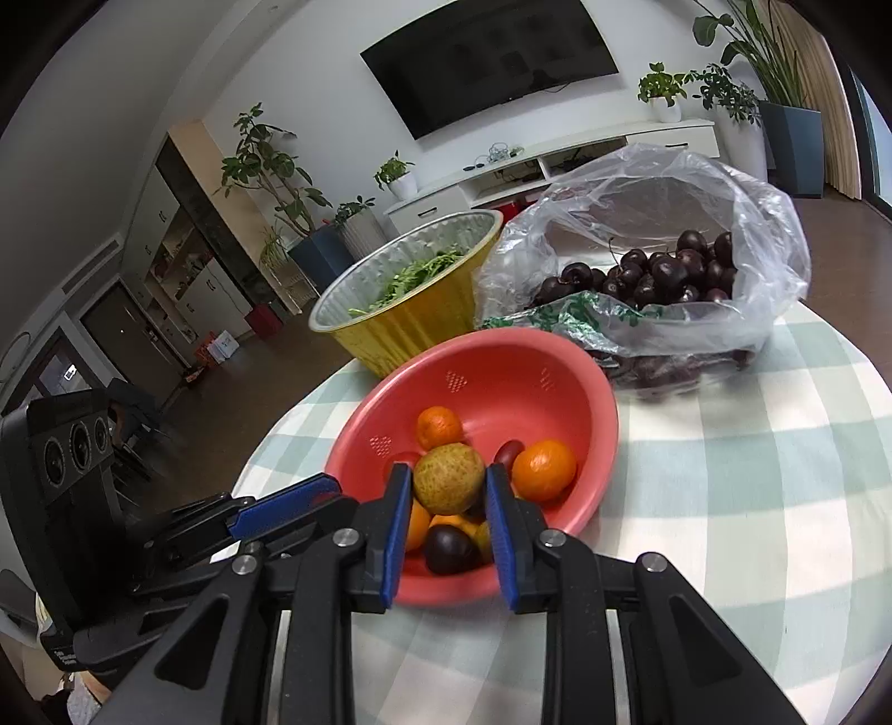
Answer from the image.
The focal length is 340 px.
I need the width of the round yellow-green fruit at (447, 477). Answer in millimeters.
24 mm.
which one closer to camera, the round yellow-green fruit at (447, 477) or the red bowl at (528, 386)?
The round yellow-green fruit.
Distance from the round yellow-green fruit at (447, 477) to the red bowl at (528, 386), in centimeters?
15.3 cm.
